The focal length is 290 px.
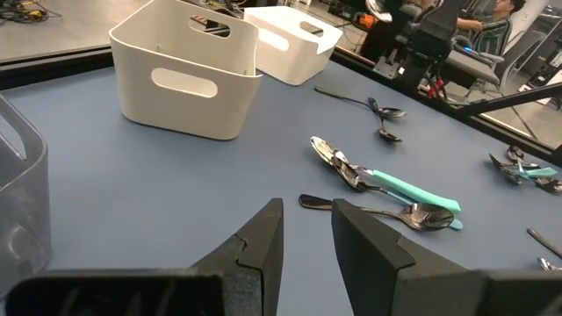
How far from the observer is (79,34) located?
2.147 metres

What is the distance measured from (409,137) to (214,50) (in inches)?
13.64

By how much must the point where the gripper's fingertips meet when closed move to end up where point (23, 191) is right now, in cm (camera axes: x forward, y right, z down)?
(1.4, -12.4, -0.5)

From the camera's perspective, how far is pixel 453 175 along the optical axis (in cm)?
42.5

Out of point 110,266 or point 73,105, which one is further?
point 73,105

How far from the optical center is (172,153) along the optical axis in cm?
27.6

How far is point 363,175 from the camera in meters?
0.348

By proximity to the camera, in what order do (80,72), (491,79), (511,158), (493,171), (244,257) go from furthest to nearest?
(491,79)
(511,158)
(493,171)
(80,72)
(244,257)

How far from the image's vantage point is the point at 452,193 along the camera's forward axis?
0.383 meters

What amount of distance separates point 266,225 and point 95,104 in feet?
0.975

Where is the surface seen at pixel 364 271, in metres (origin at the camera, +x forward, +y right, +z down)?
(0.075, 0.021, 0.029)

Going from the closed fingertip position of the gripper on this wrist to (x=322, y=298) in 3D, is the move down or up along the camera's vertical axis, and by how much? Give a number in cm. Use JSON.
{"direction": "down", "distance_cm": 8.2}

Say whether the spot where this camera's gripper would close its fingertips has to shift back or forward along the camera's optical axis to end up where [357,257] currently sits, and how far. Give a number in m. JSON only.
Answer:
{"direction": "back", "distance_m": 0.030}

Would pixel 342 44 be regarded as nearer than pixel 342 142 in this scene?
No

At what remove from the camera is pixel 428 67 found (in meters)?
0.623

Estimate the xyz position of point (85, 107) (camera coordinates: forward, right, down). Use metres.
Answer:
(0.286, -0.201, -0.054)

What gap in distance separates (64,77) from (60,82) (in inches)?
0.40

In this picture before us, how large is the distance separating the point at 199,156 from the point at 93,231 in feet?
0.377

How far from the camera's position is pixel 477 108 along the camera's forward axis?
61.6cm

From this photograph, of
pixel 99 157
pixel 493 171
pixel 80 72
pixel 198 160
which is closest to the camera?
pixel 99 157

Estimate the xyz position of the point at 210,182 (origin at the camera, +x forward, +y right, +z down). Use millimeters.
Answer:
(263, -68, 20)

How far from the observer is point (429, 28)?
582mm

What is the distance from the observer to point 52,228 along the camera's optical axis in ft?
0.611

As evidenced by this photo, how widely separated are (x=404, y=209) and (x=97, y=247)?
0.286m

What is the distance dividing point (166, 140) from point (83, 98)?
10.3 centimetres

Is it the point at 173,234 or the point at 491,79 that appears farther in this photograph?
the point at 491,79

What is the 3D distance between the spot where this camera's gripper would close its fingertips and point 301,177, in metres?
0.199
